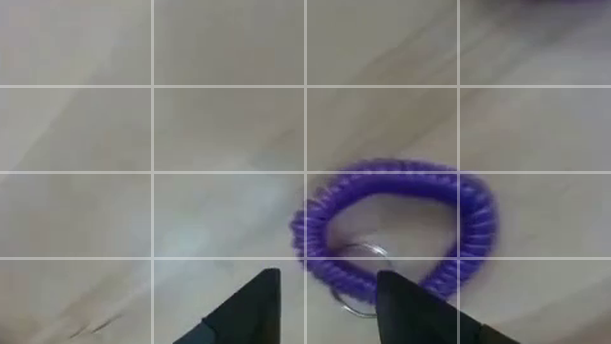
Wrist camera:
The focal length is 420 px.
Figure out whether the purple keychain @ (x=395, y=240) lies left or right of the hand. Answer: right
